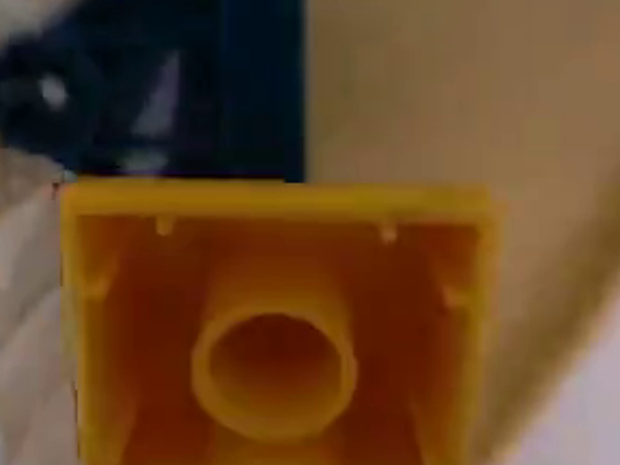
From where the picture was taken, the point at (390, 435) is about 74 mm away.
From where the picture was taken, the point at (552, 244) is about 122 mm away.
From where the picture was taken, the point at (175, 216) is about 64 mm away.
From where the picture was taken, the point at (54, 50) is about 84 mm away.
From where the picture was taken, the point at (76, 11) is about 86 mm away.
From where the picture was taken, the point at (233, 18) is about 85 mm away.
